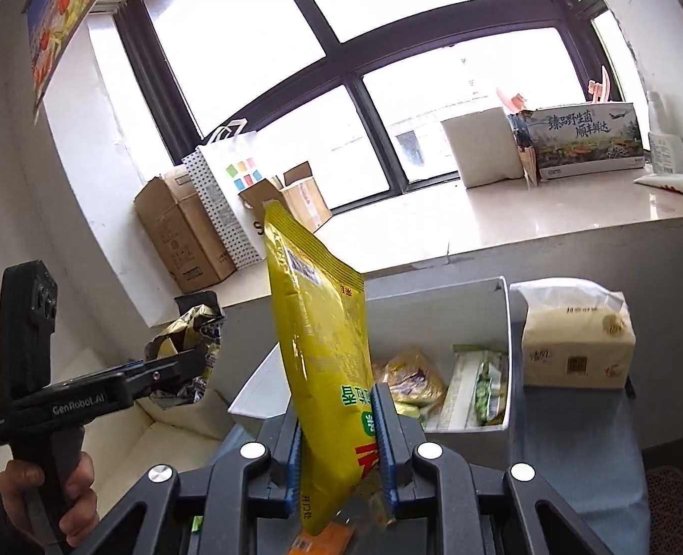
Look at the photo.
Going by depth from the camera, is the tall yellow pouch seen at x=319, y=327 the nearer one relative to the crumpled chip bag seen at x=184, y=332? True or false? true
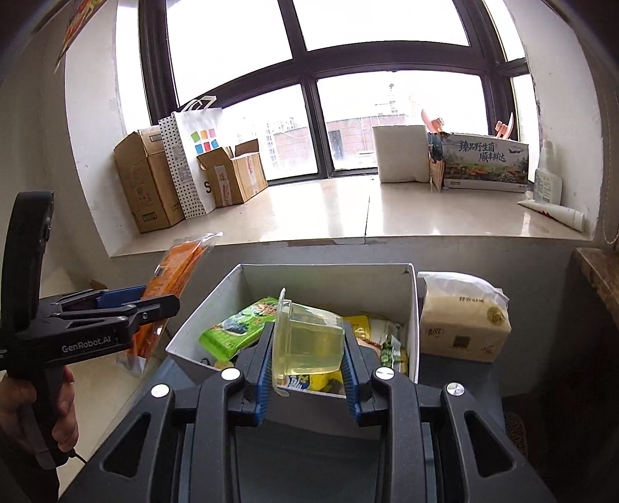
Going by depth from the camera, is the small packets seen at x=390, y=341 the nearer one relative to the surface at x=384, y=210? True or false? true
